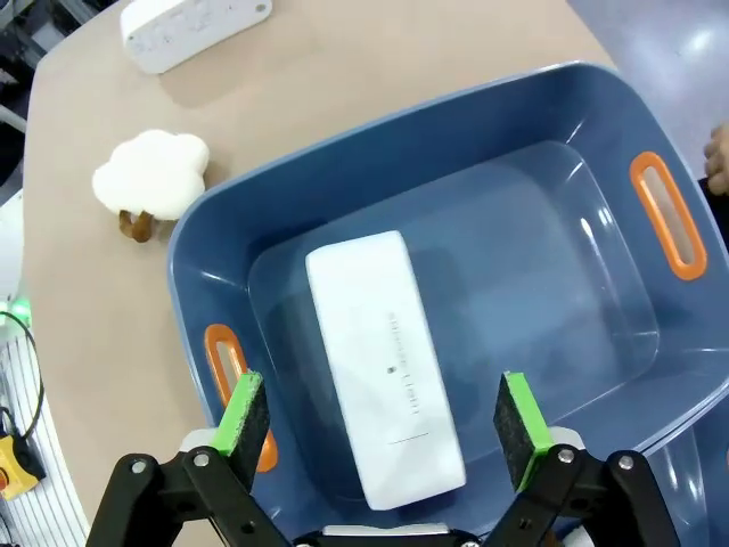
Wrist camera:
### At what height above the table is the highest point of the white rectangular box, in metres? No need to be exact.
0.08m

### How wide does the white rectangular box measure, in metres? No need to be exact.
0.05m

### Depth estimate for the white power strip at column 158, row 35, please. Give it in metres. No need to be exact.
0.29m

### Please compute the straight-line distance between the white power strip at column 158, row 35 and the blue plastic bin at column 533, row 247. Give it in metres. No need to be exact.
0.36m

